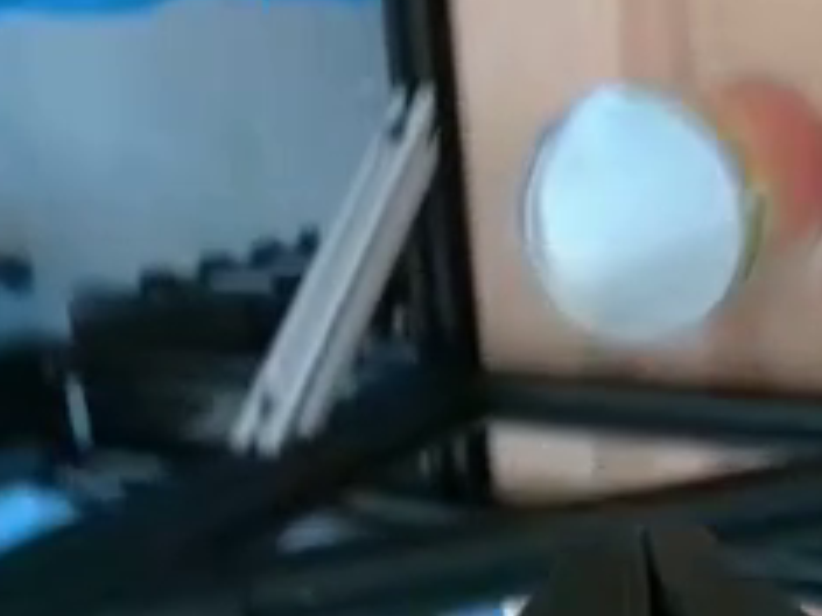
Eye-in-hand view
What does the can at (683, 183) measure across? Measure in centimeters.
about 6.2 centimeters

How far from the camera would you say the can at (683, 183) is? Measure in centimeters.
about 29.1 centimeters

